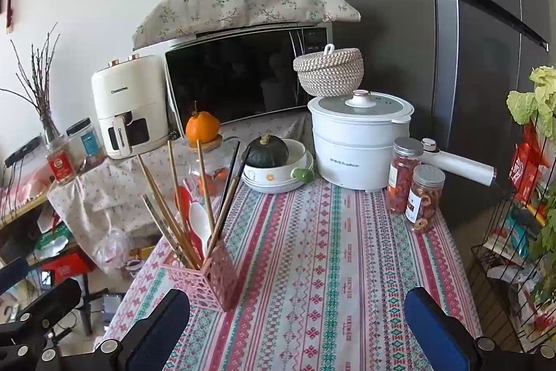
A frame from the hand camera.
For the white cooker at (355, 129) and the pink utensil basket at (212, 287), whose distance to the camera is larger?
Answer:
The white cooker
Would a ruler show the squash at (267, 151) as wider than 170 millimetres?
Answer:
Nope
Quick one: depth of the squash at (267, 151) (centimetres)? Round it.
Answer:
54 centimetres
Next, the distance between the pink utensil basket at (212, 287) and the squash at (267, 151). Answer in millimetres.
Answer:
326 millimetres
